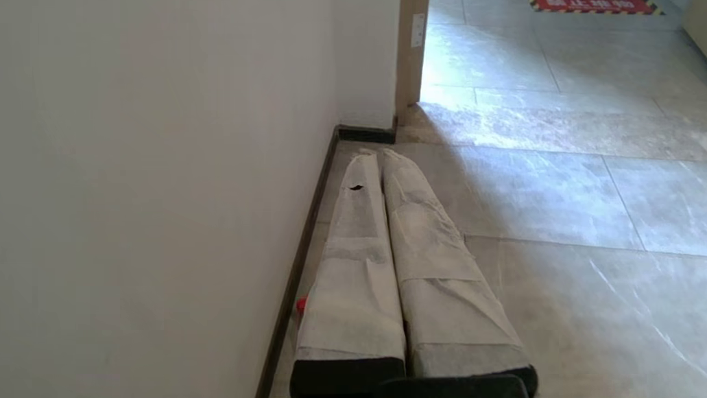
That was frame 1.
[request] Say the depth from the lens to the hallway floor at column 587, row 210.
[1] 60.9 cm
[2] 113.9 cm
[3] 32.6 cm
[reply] [2]
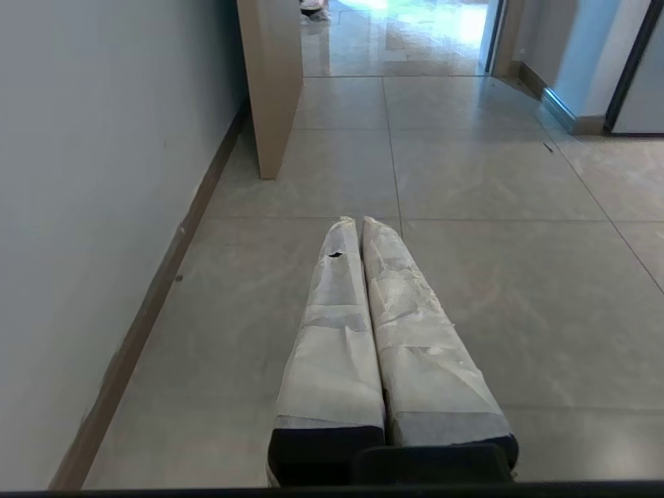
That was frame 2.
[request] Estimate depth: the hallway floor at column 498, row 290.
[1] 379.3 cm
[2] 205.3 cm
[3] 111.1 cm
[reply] [3]
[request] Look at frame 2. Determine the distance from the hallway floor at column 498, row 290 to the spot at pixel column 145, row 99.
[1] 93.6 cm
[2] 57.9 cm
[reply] [1]
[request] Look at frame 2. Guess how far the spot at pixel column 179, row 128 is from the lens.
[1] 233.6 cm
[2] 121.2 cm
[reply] [2]
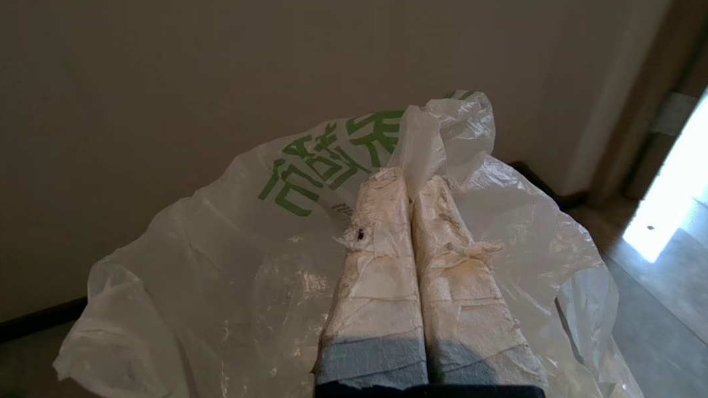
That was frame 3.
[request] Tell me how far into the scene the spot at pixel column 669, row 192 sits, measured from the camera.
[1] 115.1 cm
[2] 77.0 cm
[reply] [1]
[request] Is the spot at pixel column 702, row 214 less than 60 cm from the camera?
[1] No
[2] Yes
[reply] [1]
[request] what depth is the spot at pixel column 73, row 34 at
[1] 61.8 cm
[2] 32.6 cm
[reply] [1]
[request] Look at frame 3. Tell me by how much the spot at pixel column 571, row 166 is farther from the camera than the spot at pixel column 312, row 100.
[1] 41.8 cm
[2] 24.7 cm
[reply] [2]
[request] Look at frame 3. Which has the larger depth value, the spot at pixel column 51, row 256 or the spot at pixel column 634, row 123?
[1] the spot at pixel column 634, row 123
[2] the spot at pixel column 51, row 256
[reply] [1]
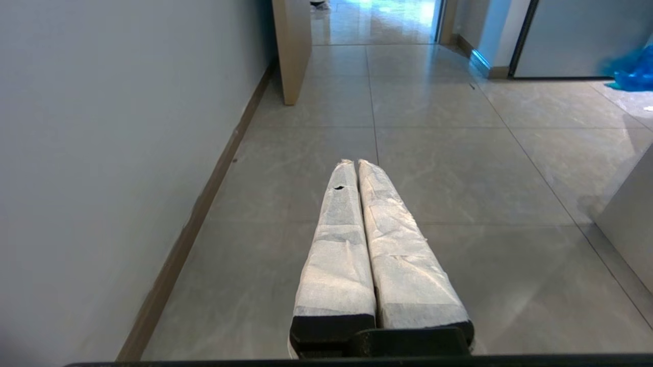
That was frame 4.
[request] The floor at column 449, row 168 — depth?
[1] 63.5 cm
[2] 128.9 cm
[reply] [2]
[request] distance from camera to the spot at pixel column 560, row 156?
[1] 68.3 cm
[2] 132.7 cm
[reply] [2]
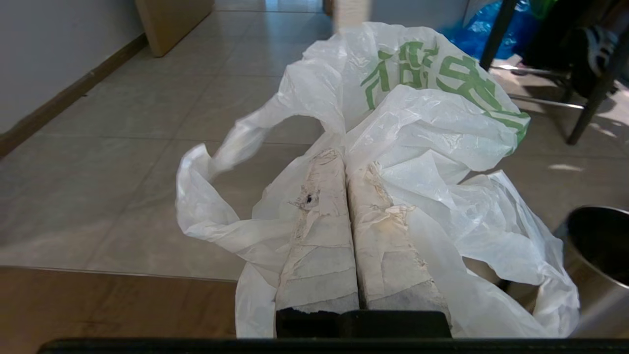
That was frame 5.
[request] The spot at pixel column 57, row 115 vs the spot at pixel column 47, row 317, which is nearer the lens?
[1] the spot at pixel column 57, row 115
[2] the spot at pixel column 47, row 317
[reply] [2]
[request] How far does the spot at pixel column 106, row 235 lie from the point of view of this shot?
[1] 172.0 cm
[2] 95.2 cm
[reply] [2]
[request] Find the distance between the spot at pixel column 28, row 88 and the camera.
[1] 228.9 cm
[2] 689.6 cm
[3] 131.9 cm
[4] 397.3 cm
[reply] [3]
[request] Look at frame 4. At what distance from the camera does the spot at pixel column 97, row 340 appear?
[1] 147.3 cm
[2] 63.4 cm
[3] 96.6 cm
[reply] [2]
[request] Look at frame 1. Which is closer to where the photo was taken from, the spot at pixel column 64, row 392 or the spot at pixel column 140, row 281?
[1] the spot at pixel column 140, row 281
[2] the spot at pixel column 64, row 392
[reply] [2]
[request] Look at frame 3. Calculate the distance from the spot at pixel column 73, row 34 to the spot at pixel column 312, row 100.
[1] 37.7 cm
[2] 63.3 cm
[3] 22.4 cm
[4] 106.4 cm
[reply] [1]
